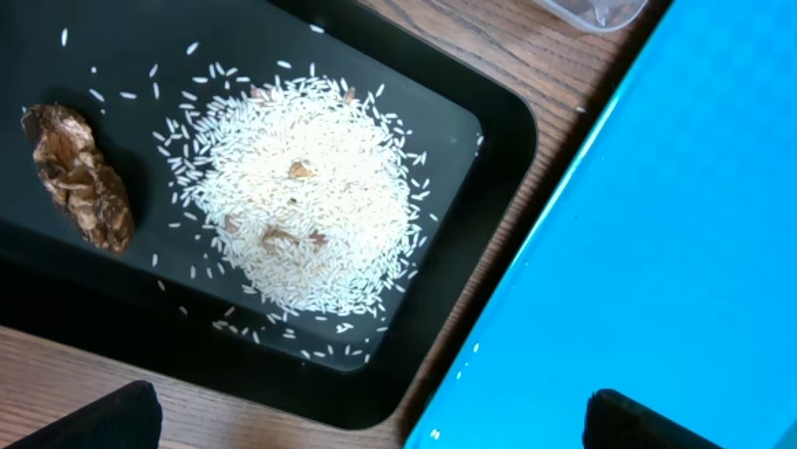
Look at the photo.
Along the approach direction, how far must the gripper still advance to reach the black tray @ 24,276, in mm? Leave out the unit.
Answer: 119
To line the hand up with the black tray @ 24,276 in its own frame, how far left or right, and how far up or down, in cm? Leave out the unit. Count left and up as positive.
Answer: (17.3, -3.6)
